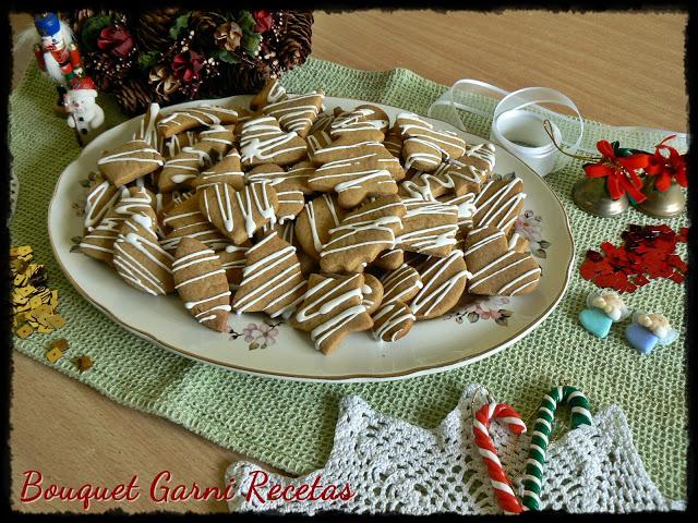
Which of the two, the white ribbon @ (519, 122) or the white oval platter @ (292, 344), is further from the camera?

white ribbon

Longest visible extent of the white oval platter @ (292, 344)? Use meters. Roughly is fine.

0.31

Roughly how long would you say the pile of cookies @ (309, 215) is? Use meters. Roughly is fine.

0.29

